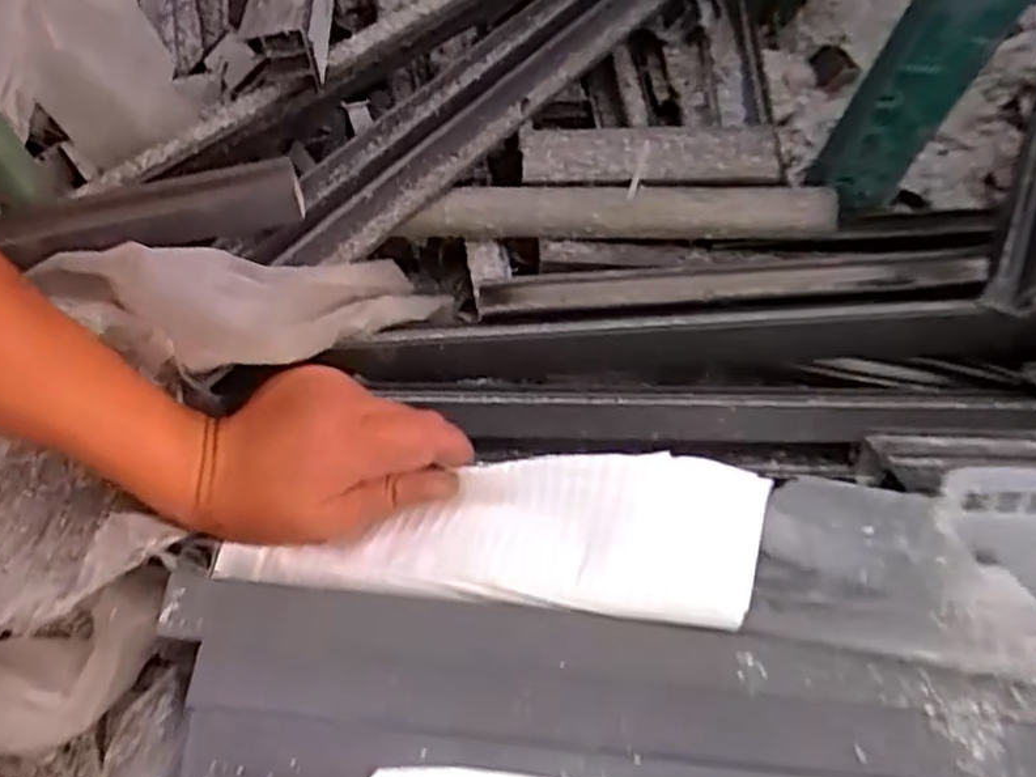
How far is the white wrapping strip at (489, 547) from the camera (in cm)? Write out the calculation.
Edges: (226, 543), (753, 595)
Real size ≈ 22.6 cm
Apparent size = √((753 - 226)² + (595 - 543)²) = 530 px
Focal length ≈ 880 px
Depth = focal length · real size / apparent size = 880 · 22.6 / 530 = 37.5 cm
